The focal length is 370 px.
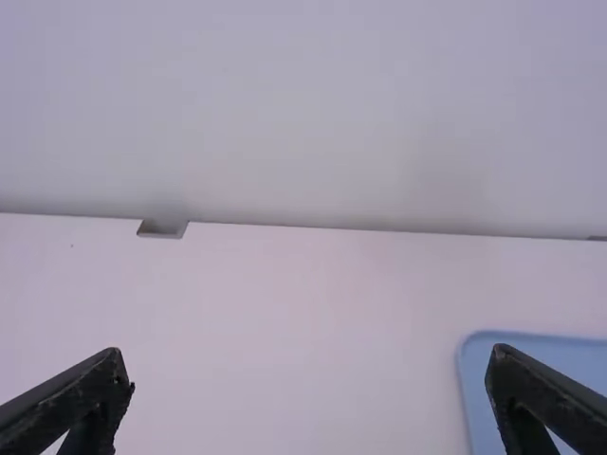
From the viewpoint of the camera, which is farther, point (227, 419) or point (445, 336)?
point (445, 336)

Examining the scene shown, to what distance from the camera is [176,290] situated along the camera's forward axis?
0.43 metres

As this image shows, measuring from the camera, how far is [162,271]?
450mm

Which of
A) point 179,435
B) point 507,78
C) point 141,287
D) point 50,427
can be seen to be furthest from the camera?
point 141,287

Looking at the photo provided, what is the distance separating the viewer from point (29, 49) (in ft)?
1.25

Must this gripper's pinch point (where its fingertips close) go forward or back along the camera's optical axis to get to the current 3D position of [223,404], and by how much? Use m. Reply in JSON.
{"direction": "forward", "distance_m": 0.249}

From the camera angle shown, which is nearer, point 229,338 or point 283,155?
point 229,338

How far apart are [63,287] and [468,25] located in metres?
0.51

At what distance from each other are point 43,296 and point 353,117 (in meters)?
0.41

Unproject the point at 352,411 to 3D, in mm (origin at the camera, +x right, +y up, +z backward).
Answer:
(43, -163, -335)

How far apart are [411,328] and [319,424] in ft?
0.44

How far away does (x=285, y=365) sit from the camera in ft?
1.20

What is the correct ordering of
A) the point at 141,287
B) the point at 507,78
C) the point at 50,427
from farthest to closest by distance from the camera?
the point at 141,287 > the point at 507,78 > the point at 50,427

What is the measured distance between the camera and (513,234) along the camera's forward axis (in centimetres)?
50.5

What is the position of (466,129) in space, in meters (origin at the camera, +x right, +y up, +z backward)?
(0.176, 0.112, -0.403)

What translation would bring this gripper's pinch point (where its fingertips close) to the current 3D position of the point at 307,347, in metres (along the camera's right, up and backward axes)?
(0.002, -0.083, -0.284)

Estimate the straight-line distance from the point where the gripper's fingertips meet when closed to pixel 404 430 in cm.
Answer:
28.1

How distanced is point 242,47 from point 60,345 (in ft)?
1.18

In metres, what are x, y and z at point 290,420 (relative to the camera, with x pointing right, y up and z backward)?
(-0.013, -0.169, -0.332)

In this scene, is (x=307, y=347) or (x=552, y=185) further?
(x=552, y=185)

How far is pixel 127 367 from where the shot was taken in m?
0.37

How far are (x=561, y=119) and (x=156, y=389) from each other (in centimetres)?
49.1

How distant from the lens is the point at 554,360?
1.178 ft

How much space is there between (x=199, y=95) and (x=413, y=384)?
368 mm

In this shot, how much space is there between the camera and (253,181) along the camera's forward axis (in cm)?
48.2

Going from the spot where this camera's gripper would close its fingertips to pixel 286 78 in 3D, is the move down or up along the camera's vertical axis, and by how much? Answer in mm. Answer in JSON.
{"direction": "up", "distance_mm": 192}

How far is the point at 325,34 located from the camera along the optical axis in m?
0.35
